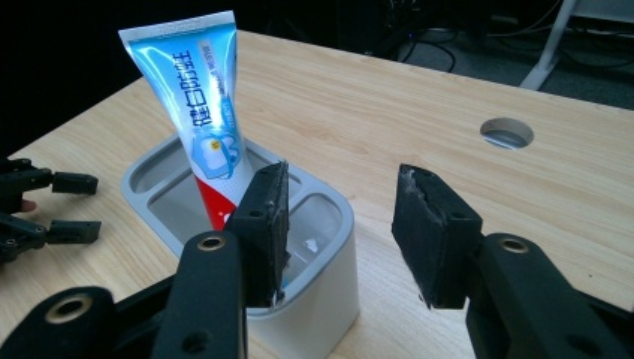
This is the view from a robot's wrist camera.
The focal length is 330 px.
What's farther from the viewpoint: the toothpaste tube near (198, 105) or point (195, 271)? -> The toothpaste tube near (198, 105)
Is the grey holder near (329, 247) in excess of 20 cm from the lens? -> Nope
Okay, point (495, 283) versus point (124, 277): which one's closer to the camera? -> Point (495, 283)
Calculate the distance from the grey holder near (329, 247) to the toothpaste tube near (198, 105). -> 10.0 cm
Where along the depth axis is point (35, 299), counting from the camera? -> 28.4 cm
